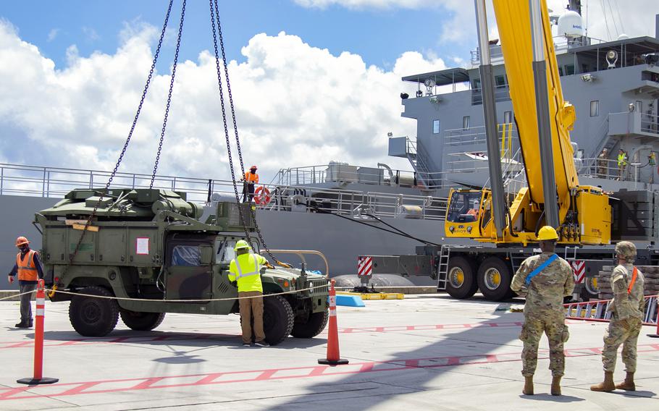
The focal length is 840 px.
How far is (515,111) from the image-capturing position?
19.4 metres

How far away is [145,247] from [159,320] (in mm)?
1750

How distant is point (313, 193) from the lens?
33.1m

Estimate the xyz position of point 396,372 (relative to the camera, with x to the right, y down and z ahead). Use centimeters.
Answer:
(80, 198, 999)

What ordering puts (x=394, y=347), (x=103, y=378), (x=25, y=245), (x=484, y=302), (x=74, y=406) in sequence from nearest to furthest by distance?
(x=74, y=406) → (x=103, y=378) → (x=394, y=347) → (x=25, y=245) → (x=484, y=302)

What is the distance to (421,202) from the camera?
3803 centimetres

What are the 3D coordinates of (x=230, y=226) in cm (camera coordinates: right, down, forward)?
(-160, 33, 1366)

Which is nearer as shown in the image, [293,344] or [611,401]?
[611,401]

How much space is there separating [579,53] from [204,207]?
1848 centimetres

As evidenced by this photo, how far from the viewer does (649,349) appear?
1304 cm

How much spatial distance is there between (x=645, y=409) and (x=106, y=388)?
5215 mm

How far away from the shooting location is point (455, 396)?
8.33 metres

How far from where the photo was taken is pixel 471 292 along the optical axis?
2536 cm

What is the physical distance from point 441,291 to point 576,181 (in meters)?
7.92

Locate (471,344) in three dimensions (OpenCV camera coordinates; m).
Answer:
(2.23, 2.19, 13.27)

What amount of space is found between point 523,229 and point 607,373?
1329 centimetres

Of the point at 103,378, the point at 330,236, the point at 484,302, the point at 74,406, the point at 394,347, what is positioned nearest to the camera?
the point at 74,406

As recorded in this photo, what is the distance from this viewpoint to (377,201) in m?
36.2

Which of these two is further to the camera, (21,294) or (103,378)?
(21,294)

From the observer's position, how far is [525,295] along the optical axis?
8734mm

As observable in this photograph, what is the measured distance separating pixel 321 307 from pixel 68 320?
5.66 meters

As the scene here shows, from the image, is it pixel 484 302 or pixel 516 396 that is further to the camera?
pixel 484 302

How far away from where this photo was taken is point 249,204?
46.0ft
